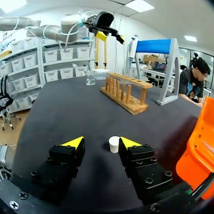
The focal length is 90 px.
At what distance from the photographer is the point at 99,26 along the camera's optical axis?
0.29 m

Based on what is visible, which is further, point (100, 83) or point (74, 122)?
point (100, 83)

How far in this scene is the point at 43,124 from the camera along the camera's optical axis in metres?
0.21

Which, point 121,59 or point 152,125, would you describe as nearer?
point 152,125

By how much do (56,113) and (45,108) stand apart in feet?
0.24

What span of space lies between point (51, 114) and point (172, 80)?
1.95 metres

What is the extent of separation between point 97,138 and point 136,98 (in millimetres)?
257

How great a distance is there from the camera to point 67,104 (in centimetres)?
32.0

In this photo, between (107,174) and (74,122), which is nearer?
(107,174)

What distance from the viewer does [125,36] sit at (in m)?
2.39

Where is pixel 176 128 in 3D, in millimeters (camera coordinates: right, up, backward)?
(189, -58, -199)

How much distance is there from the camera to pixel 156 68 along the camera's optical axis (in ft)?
6.41

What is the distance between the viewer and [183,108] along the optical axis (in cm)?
28.9

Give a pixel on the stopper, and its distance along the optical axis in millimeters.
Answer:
(113,143), 143 millimeters

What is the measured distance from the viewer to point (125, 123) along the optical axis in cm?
23.0

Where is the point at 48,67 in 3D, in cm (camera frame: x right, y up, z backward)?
(-131.7, 88.5, -171.1)

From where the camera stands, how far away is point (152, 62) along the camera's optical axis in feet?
9.44

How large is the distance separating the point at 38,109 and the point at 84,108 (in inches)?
7.22
